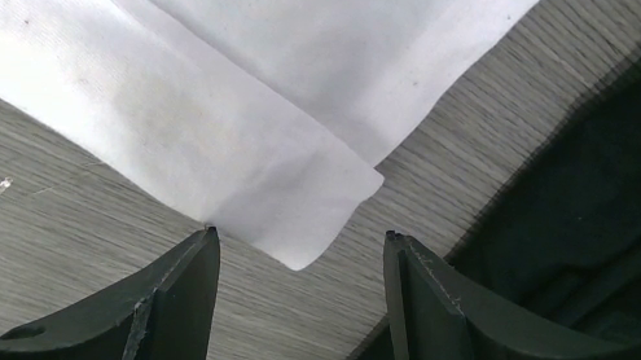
Query: Point to the white t-shirt, then give the depth in millimetres.
Result: (286, 3), 133 mm
